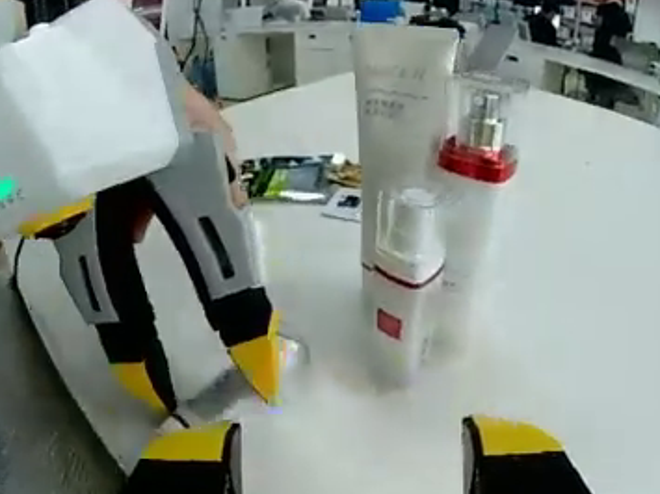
The actual distance between the spot at [266, 433] and the spot at [45, 350] is close to 213 mm.
Measured from the camera, the spot at [274, 56] is 3662 mm away.
Measured from the camera, the spot at [538, 231] is 351 mm away.
For the spot at [45, 350] versus the spot at [266, 433], closer to the camera is the spot at [266, 433].
The camera is separated from the spot at [270, 238] by 363 mm.
The distance from the camera to the spot at [612, 361] is 214 mm.
